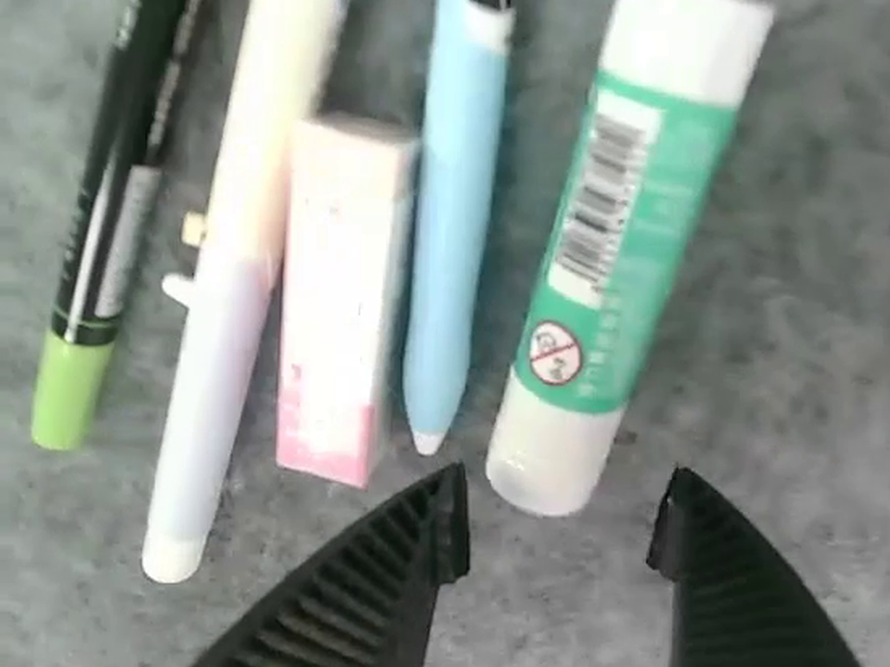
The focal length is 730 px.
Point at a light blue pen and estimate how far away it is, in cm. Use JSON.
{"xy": [453, 233], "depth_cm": 11.1}
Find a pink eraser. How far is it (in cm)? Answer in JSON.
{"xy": [340, 297], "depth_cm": 11.3}
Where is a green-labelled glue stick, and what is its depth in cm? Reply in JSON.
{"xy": [622, 247], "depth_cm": 10.2}
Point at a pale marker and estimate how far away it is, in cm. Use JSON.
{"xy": [244, 297], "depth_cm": 11.9}
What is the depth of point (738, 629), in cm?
9.2
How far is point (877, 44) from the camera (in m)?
0.11
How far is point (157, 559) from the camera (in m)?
0.15
